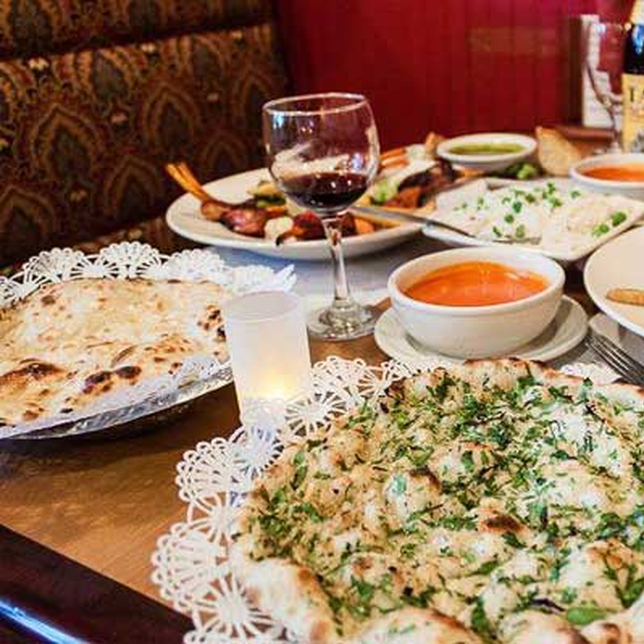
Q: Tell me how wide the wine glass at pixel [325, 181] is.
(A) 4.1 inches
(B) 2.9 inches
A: (B)
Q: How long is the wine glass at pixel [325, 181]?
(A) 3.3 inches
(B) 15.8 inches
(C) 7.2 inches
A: (C)
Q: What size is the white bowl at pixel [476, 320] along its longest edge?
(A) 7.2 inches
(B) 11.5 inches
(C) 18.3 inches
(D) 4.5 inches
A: (D)
